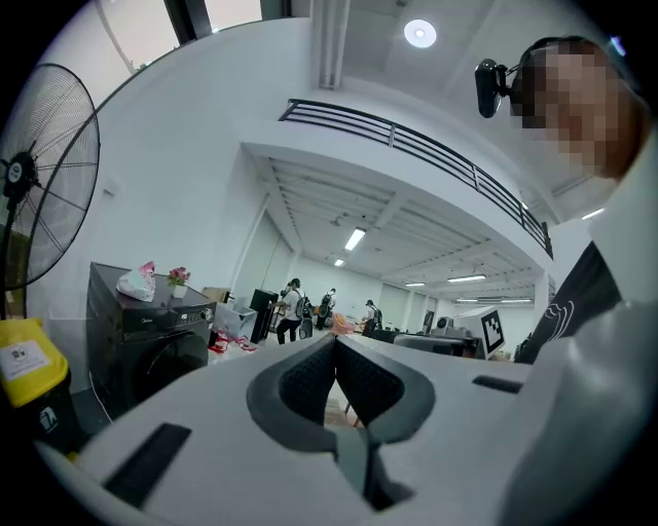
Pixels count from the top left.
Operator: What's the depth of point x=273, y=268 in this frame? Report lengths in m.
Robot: Roughly 4.420 m from the viewpoint.
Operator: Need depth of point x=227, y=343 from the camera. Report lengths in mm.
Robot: 978 mm, roughly.
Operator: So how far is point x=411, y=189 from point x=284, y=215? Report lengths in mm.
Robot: It comes to 2803 mm.
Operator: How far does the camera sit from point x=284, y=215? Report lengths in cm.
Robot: Depth: 346.1 cm.
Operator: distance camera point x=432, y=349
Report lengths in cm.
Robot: Close to 13.9 cm.
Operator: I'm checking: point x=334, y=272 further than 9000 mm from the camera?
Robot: No
